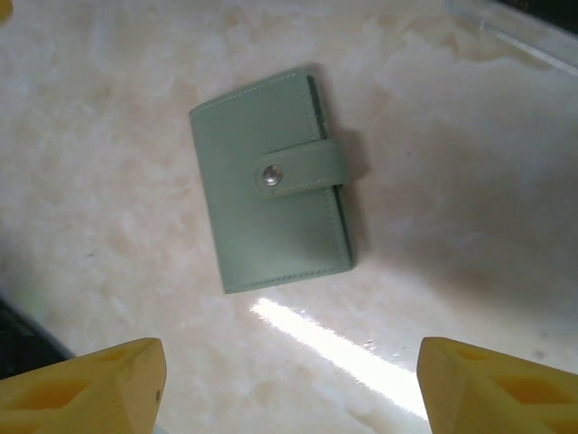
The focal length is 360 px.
The surface at (327, 62) appears at a camera distance of 18.9 cm.
The surface at (255, 193) appears at a camera distance of 18.3 cm.
The surface at (396, 18) appears at a camera distance of 17.4 cm.
The surface at (407, 183) appears at a camera distance of 17.1 cm.
The surface at (246, 277) appears at a camera distance of 19.1 cm.
The surface at (277, 292) appears at a camera distance of 19.9 cm.
